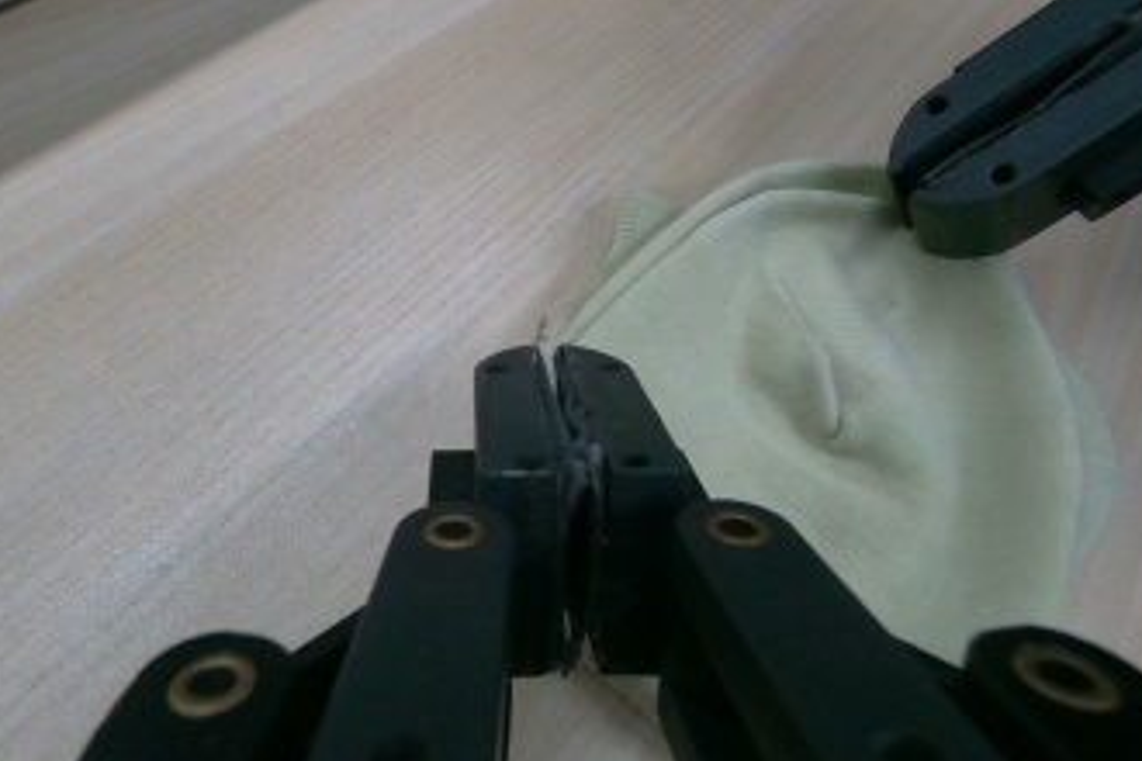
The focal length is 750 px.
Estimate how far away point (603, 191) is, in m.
0.151
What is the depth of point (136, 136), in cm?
13.7
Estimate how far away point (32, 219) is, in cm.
12.5
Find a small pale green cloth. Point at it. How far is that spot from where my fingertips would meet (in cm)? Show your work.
Where the fingertips would meet: pixel (556, 399), depth ≈ 11.2 cm
Small pale green cloth: pixel (873, 399), depth ≈ 11.5 cm
Ahead = object depth − fingertip depth = 11.5 − 11.2 = 0.3 cm
Right of the fingertips ≈ 4.9 cm
Down from the fingertips ≈ 0.0 cm
Distance = √(ahead² + right² + down²) = √(0.3² + 4.9² + 0.0²) = 4.9 cm
